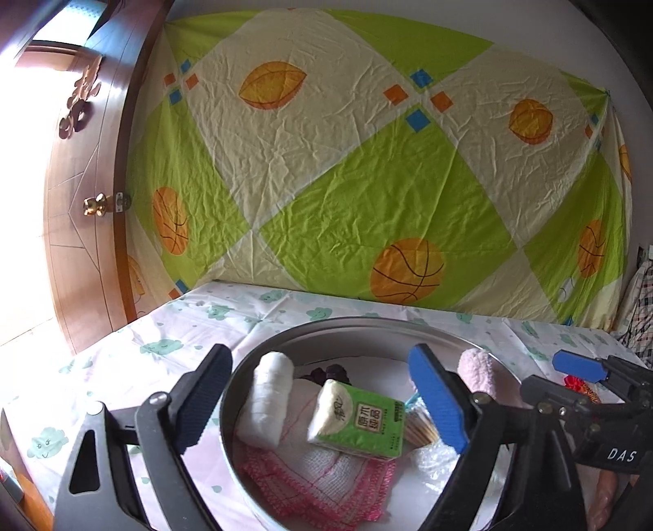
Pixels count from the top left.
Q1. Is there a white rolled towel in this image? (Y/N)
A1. Y

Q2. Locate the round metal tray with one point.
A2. (241,380)

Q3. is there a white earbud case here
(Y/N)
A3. N

